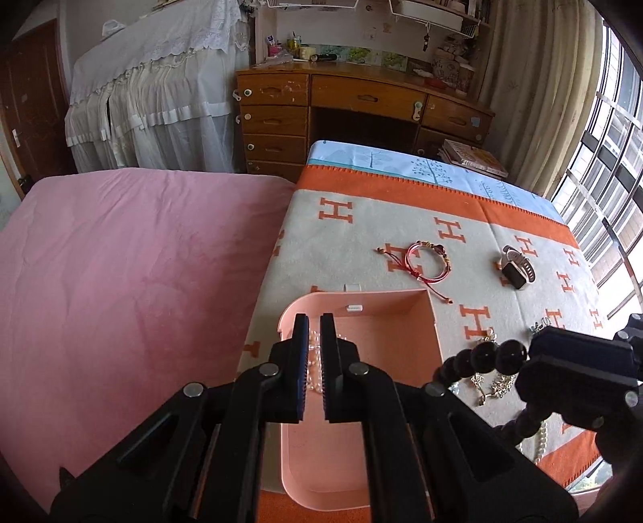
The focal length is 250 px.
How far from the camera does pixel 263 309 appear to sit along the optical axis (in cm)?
24.3

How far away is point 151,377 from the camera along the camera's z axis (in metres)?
0.286

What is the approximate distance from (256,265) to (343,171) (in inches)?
8.88

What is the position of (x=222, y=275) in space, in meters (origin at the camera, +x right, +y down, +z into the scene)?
(-0.166, 0.042, 0.417)

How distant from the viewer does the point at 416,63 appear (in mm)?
1070

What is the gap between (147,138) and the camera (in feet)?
3.365

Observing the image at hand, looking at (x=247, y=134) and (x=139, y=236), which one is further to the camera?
(x=247, y=134)

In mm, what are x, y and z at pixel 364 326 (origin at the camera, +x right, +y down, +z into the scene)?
(48, 72, 228)

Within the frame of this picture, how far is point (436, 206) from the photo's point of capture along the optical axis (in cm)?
36.1

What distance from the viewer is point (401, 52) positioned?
41.10 inches

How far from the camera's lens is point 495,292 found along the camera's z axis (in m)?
0.259

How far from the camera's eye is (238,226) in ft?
1.604

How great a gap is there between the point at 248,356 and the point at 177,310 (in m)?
0.235

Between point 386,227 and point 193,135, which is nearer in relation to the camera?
point 386,227

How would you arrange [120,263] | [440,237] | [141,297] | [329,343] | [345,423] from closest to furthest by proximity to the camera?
[329,343], [345,423], [440,237], [141,297], [120,263]

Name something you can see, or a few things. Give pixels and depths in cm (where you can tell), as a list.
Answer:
- watch (517, 272): 25.7 cm
- pink bed (133, 262): 42.3 cm
- blanket (402, 225): 32.7 cm
- pink tray (429, 322): 19.2 cm
- pearl strand (541, 441)
- red cord bracelet (428, 262)

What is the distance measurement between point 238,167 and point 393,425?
1467 mm

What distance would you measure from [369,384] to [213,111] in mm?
1251
